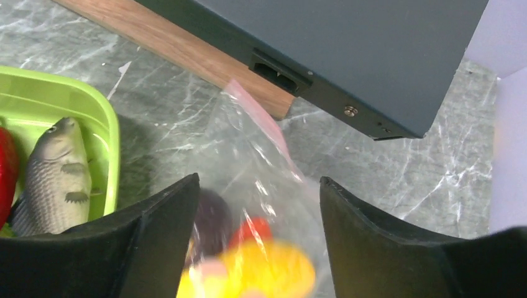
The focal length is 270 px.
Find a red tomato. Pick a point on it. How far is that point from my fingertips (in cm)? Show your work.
Where the fingertips would meet: pixel (257, 181), depth ≈ 14.9 cm
Red tomato: pixel (255, 230), depth ≈ 34.2 cm
Ahead = object depth − fingertip depth = 34.2 − 14.9 = 19.3 cm
Right of the fingertips ≈ -1.1 cm
Down from the fingertips ≈ 8.6 cm
Total distance = √(ahead² + right² + down²) = √(19.3² + (-1.1)² + 8.6²) = 21.2 cm
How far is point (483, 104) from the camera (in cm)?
49.1
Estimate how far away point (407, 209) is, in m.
0.402
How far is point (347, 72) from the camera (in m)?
0.116
